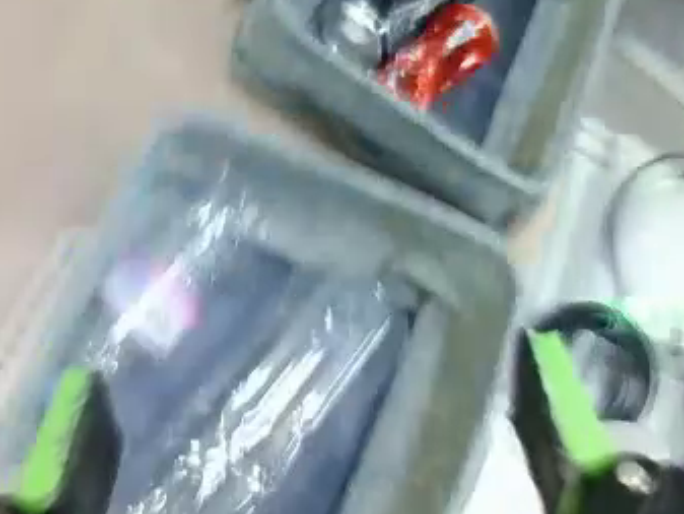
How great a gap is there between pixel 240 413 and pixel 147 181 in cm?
15.3

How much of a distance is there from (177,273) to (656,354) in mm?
524

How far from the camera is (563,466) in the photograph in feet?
0.385

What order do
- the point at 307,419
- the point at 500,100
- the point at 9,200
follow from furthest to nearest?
1. the point at 500,100
2. the point at 307,419
3. the point at 9,200

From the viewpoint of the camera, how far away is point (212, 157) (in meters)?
0.413

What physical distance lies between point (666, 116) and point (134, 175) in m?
1.899

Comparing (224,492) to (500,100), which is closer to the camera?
(224,492)

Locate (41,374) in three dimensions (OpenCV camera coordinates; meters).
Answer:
(-0.142, 0.059, 0.331)

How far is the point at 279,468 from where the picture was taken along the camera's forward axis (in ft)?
1.431

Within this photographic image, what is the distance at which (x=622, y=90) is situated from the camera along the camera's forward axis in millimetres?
1868

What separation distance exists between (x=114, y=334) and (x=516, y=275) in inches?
9.07

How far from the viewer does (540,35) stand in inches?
23.25

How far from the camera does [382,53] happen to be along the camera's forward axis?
1.606 ft

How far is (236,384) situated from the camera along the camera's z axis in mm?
438

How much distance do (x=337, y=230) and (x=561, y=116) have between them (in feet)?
0.598

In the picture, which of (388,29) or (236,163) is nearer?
(236,163)

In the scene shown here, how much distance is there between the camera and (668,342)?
2.405 feet

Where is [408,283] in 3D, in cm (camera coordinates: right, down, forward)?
(4.3, 1.7, 47.4)

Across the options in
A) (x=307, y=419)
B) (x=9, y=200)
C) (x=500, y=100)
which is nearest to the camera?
(x=9, y=200)

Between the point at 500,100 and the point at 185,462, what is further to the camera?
the point at 500,100

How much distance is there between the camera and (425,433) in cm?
43.6

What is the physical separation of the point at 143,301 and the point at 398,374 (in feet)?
0.552

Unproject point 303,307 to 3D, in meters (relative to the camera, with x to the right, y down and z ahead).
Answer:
(-0.024, 0.032, 0.463)
